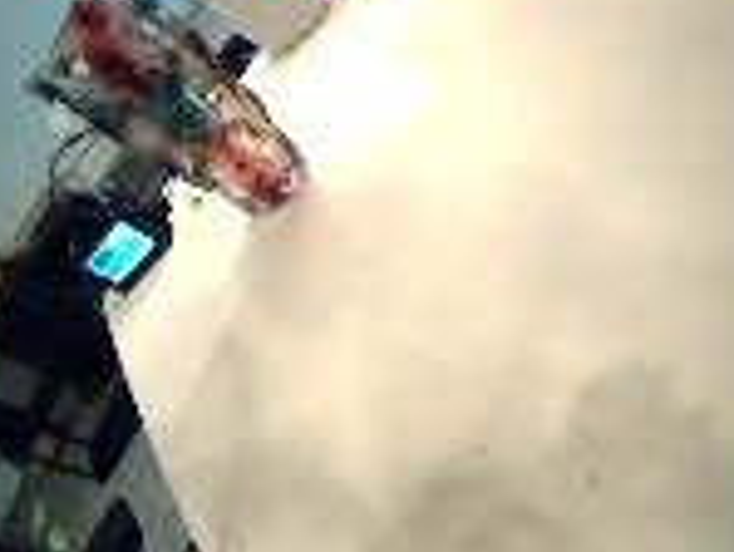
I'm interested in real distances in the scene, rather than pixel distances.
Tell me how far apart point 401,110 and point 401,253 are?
14.8cm

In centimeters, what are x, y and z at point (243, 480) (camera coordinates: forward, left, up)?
(22.4, 7.2, -13.5)

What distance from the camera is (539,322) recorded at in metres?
0.18

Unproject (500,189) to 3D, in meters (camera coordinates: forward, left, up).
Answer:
(0.228, -0.082, 0.050)

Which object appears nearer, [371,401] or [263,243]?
[371,401]

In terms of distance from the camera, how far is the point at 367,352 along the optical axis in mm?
225

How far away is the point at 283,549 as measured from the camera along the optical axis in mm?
187

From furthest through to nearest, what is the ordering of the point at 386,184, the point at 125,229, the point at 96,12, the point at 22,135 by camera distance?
the point at 22,135 > the point at 125,229 > the point at 386,184 > the point at 96,12

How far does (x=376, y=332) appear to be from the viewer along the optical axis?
0.747ft

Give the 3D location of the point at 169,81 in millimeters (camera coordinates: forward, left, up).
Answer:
(223, 135, 139)

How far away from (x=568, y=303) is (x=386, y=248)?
117mm

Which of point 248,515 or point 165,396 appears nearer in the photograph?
point 248,515

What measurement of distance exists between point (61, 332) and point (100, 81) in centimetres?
249.9

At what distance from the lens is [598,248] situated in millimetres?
180

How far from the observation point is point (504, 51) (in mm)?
281

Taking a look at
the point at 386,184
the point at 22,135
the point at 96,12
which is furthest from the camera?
the point at 22,135

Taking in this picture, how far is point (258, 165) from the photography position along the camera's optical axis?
0.31 metres

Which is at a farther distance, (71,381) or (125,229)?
(71,381)

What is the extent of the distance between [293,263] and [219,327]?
0.295ft

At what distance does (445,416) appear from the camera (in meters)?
0.18

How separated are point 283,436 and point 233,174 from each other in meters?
0.21

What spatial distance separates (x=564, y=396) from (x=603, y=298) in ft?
0.16

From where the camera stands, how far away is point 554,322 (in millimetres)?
178
